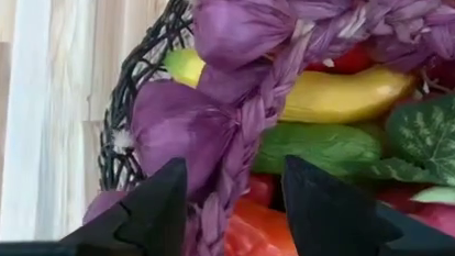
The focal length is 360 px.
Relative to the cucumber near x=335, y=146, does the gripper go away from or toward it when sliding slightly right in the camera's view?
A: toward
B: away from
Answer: A
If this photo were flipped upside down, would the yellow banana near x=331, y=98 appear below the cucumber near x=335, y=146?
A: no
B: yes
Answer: B
